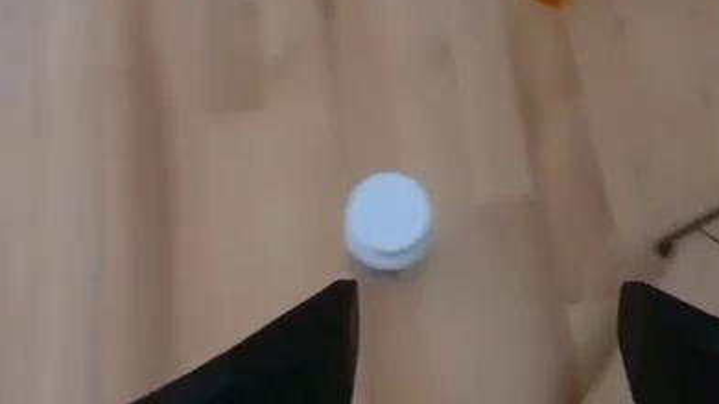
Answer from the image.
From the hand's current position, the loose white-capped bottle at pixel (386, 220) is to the left.
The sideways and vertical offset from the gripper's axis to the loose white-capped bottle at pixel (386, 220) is 4 cm to the left and 6 cm down.
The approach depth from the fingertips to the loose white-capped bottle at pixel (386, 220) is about 20 cm.
